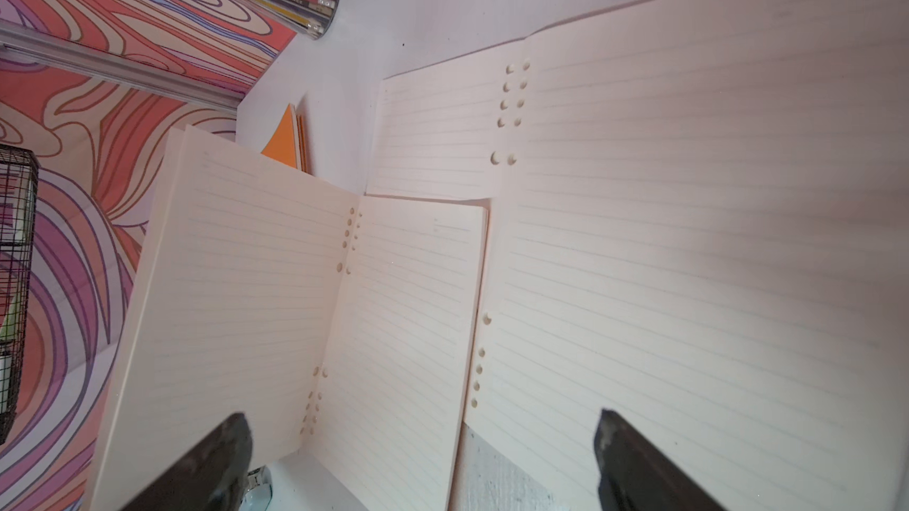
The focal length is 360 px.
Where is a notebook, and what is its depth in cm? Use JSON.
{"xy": [302, 306], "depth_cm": 30.5}
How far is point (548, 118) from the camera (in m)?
0.19
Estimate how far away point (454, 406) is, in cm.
22.1
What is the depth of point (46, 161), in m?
0.59
